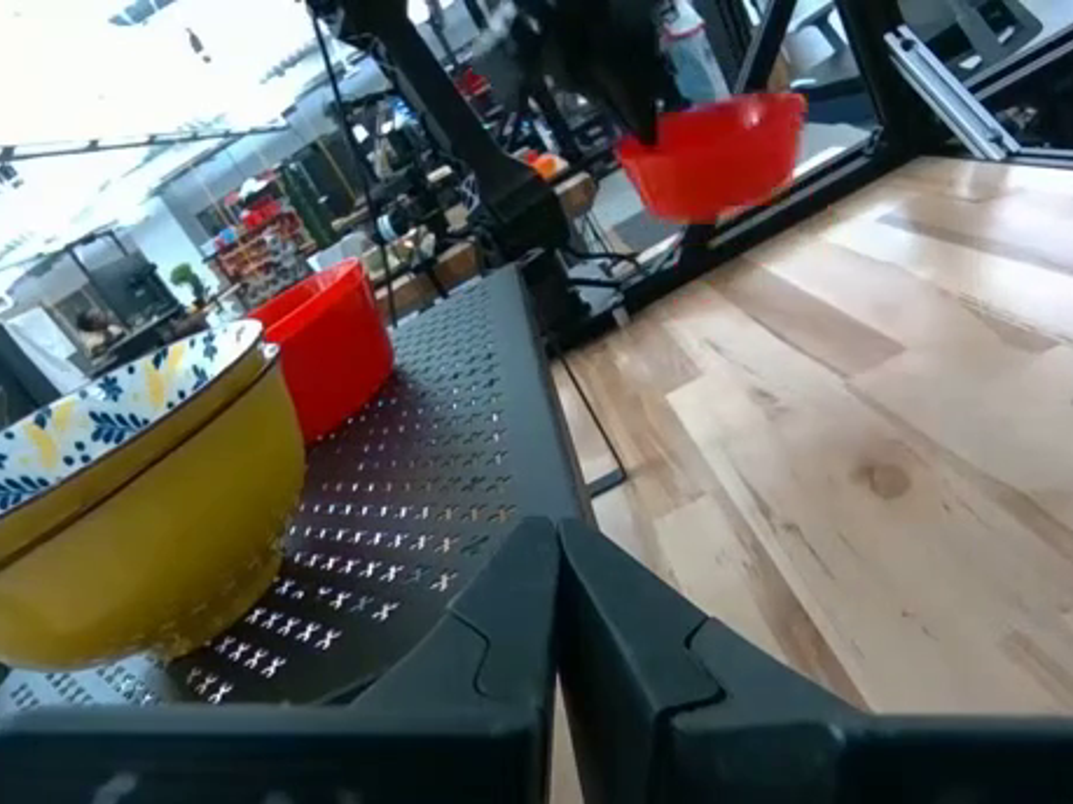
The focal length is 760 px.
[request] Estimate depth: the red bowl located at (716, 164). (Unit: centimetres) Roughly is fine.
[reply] around 46 cm
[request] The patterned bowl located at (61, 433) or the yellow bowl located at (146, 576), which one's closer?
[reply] the yellow bowl
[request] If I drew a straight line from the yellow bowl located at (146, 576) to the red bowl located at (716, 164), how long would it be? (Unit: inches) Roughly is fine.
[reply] around 16 in
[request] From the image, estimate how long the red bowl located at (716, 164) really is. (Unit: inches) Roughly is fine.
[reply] around 4 in
